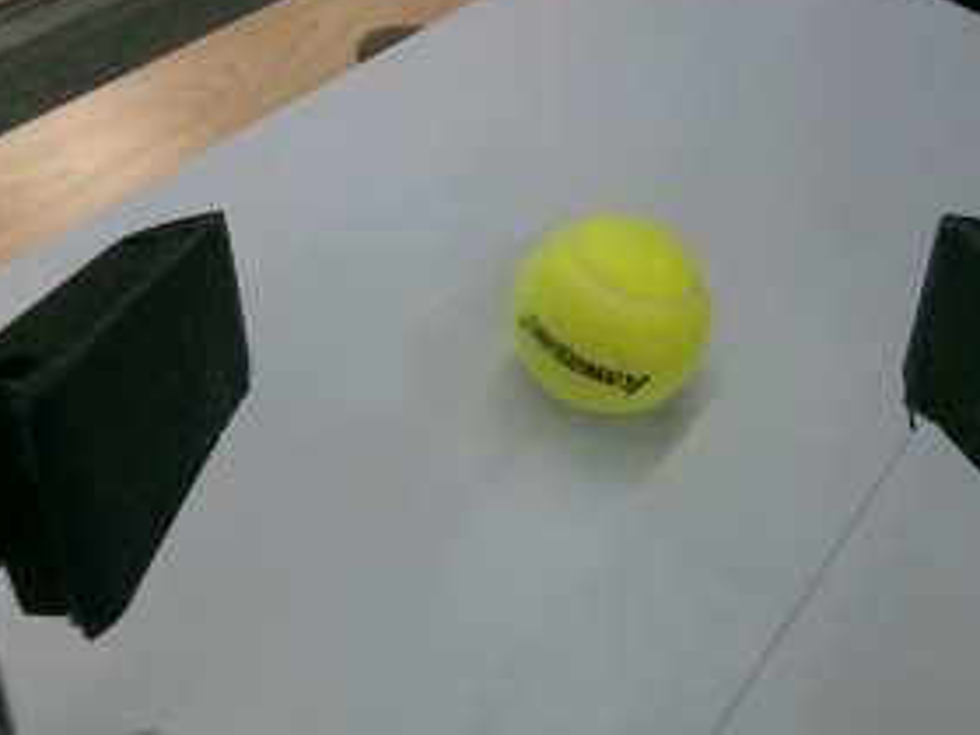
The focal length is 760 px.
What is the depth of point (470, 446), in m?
0.26
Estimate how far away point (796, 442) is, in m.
0.27
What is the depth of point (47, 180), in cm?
35.2
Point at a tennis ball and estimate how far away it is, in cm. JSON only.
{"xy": [614, 313], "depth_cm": 22.8}
